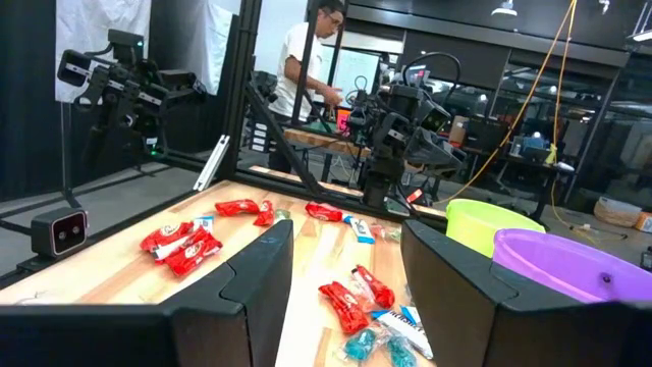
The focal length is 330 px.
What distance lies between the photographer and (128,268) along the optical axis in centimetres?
40.1

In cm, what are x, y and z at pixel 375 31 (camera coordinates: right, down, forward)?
(60.2, -177.4, 389.8)

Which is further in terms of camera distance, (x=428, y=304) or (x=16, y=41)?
(x=16, y=41)

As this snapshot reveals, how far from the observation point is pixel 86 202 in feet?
7.786

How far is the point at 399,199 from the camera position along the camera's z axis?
2.638ft

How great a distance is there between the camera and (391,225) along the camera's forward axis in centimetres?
73.0

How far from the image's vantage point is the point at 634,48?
3456 mm

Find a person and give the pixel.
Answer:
(294, 49)

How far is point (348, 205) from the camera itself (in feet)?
2.513

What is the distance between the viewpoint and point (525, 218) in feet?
1.877

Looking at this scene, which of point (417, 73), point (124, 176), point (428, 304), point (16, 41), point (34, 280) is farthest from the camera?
point (124, 176)

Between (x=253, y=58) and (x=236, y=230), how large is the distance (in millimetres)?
407

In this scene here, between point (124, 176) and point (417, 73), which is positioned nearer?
point (417, 73)

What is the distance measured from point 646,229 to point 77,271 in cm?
535.7

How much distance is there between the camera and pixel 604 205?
3.868 m

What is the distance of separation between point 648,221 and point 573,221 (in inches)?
33.26

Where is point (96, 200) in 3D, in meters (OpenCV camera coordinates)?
(-1.684, 0.140, 2.423)

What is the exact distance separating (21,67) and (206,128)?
6.882ft
